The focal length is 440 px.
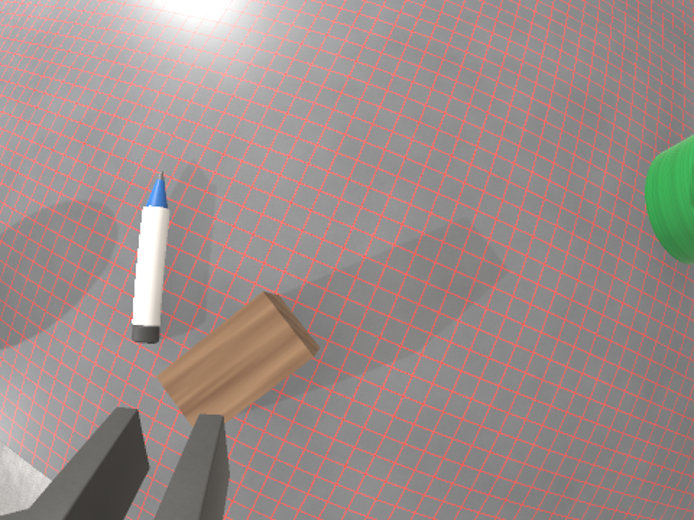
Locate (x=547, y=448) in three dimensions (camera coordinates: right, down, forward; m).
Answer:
(0.108, 0.100, 0.204)

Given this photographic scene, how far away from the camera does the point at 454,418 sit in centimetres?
20.6

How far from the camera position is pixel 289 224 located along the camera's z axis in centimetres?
21.7

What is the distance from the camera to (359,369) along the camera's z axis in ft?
0.686

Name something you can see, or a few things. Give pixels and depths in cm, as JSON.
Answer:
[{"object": "block", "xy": [239, 360], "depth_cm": 16.8}, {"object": "marker", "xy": [151, 266], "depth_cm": 20.1}]

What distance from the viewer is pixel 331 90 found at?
0.226m

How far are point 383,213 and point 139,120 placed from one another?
0.148 meters

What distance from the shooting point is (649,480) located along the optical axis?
200 mm

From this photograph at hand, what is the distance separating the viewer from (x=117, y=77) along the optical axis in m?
0.228

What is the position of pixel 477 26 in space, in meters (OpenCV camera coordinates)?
(0.081, -0.139, 0.231)

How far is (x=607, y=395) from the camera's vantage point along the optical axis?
0.679ft

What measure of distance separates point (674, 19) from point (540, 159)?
0.642 feet

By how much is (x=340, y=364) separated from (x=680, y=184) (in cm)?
20.4

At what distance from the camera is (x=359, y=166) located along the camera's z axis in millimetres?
221

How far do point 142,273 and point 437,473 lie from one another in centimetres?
17.9
